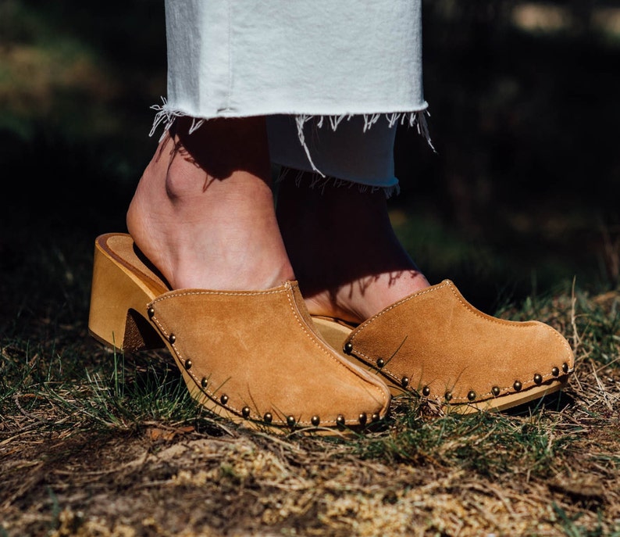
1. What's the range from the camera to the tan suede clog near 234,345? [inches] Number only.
33.5
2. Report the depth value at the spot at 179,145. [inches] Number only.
34.8
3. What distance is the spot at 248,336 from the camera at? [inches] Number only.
33.5
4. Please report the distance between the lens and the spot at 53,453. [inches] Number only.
31.9
